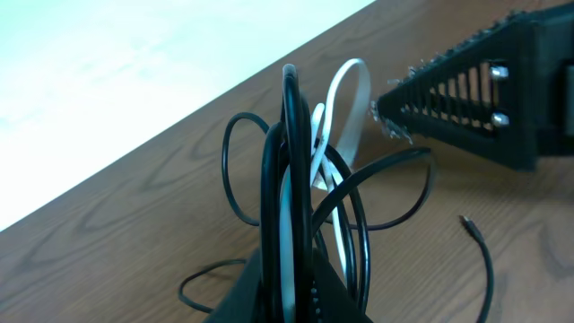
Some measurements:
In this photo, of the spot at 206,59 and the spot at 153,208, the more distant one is the spot at 206,59.
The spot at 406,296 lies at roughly 32.0 centimeters from the camera.
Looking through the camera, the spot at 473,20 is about 60.7 centimeters away.
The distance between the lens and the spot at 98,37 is 41.3 centimeters.
